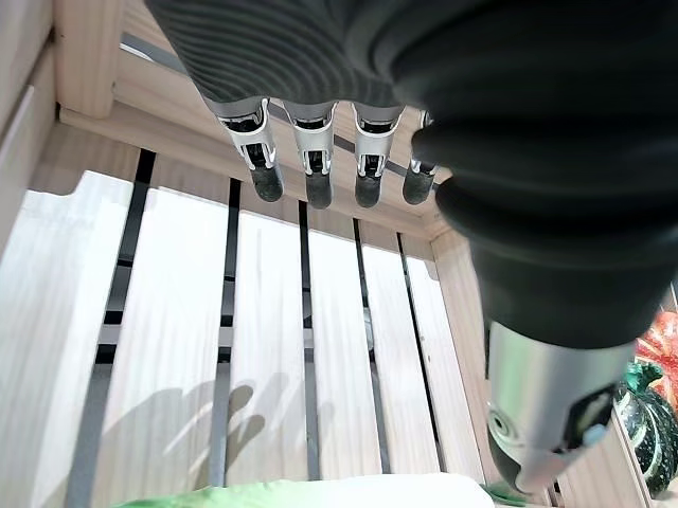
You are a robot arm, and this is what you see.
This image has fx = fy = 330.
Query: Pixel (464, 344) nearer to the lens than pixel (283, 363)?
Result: no
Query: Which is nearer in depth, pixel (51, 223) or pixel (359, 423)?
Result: pixel (51, 223)
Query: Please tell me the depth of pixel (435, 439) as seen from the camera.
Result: 390 millimetres
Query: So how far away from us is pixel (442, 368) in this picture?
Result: 438 millimetres
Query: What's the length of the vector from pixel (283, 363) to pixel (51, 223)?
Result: 204 millimetres
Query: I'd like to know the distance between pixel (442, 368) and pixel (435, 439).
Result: 87 millimetres
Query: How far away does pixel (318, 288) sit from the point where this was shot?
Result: 366 millimetres
